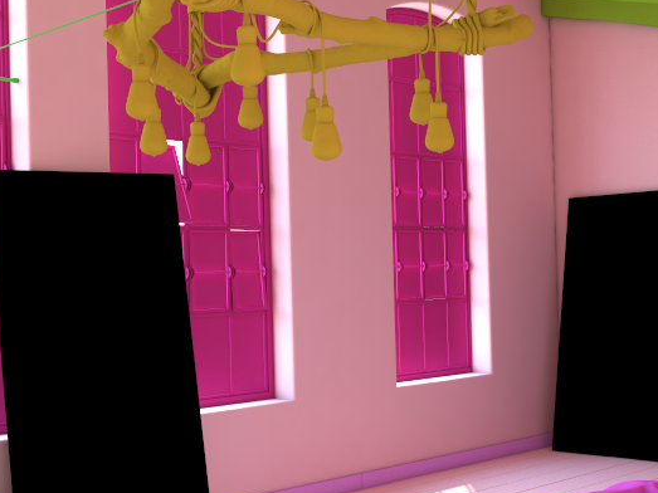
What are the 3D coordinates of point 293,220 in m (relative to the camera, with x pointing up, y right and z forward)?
(0.18, -0.25, 7.75)

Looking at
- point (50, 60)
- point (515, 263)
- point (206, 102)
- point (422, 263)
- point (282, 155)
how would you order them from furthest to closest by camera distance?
point (515, 263), point (422, 263), point (282, 155), point (50, 60), point (206, 102)

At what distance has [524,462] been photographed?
9136 millimetres

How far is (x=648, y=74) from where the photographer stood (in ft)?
31.3

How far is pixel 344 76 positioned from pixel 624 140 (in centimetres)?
288

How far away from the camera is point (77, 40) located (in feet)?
21.4

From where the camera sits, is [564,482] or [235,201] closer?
[235,201]

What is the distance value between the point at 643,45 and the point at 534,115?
108cm

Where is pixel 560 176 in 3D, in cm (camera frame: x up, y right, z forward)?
(63, 208, 1014)

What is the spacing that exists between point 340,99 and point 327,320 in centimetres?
161

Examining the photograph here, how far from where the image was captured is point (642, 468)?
8.75 metres

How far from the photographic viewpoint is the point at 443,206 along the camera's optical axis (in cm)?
932

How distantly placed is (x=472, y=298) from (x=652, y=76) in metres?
2.41

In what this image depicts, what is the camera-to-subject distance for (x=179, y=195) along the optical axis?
23.8 feet

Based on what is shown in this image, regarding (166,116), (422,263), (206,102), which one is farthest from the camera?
(422,263)

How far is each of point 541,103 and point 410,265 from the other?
220 centimetres

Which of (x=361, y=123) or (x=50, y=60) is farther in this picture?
(x=361, y=123)

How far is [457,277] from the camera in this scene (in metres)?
9.44

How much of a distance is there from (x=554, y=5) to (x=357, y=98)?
270 cm

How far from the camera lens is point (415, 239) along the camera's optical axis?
9059 mm

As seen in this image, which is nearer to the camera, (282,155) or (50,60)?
(50,60)

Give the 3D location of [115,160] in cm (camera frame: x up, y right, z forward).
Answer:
(54, -134, 694)

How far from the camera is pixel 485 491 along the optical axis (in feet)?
26.1
